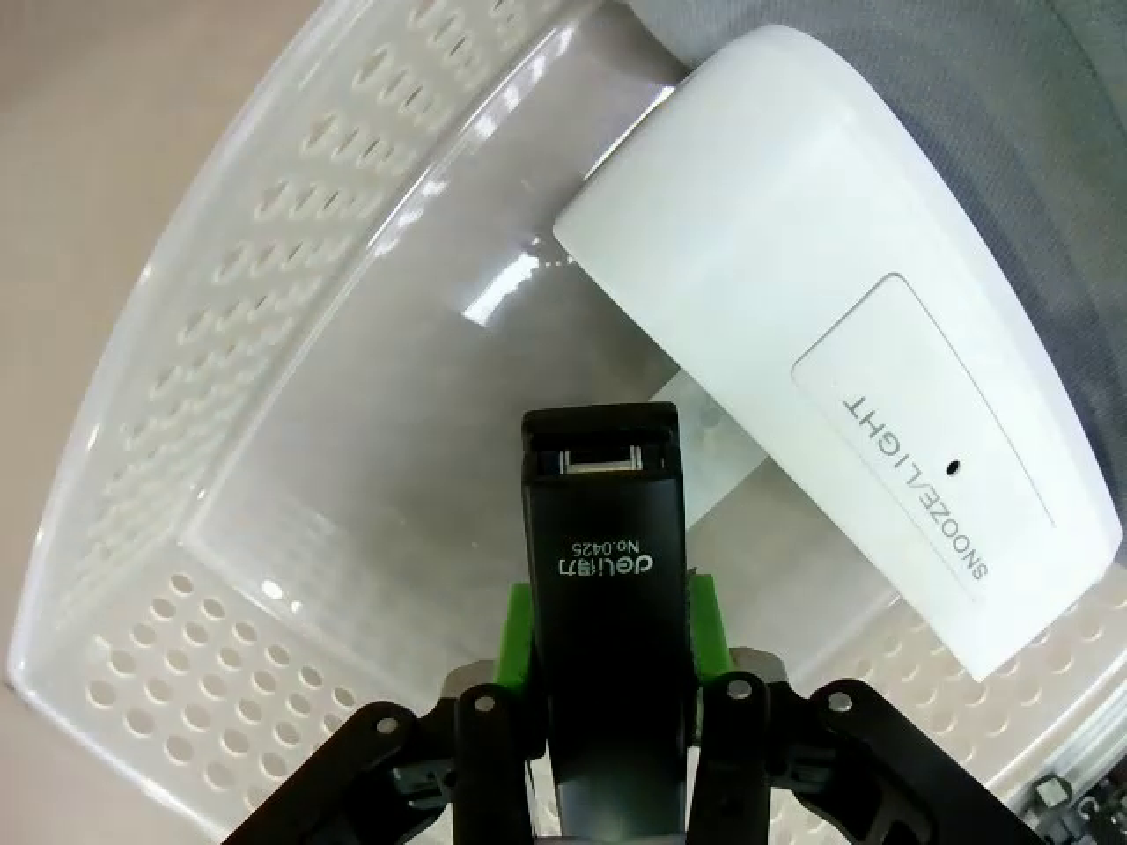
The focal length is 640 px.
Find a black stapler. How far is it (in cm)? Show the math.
Position in the image: (599, 583)
Endpoints: (535, 628), (689, 617)
Apparent span = sqrt((689 - 535)**2 + (628 - 617)**2) = 154 px
Actual span ~ 2.8 cm
Depth = focal length * actual span / apparent span = 640 * 2.8 / 154 = 11.6 cm
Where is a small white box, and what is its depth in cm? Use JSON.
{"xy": [828, 317], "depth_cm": 8.7}
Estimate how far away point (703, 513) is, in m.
0.169
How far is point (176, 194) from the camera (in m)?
0.139
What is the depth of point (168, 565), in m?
0.158
